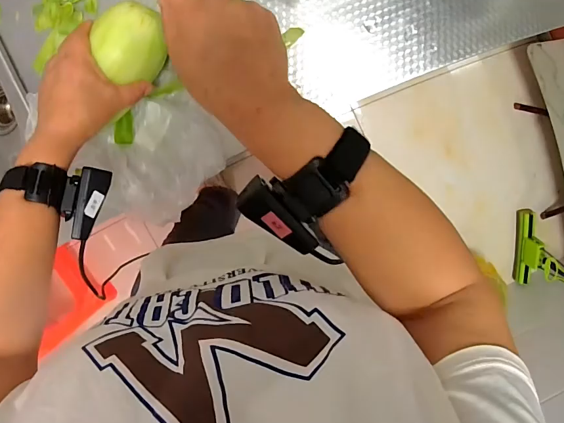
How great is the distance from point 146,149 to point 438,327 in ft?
1.211

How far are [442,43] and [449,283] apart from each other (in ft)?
4.347

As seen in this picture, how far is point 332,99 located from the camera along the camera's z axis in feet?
3.822

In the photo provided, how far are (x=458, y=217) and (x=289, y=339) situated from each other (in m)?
1.157

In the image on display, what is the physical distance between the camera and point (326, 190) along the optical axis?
0.919ft

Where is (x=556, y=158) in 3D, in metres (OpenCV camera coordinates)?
(0.952, -0.209, 1.133)

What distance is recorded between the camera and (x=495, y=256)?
1.226m

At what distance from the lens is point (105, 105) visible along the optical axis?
356mm

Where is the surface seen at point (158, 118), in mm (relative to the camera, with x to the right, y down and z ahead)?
(-141, -112, 452)

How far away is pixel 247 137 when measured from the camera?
28.1 centimetres

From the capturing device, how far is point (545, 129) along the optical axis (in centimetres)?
110.9

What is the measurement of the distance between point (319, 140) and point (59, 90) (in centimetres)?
24.4

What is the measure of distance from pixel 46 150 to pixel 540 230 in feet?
4.411

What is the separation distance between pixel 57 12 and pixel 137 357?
0.456 m

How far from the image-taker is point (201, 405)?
18.5 centimetres

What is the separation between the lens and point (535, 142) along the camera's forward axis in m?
1.123

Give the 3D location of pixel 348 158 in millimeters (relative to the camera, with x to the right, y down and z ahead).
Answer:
(46, -37, 276)

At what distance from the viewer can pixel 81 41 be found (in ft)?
1.136
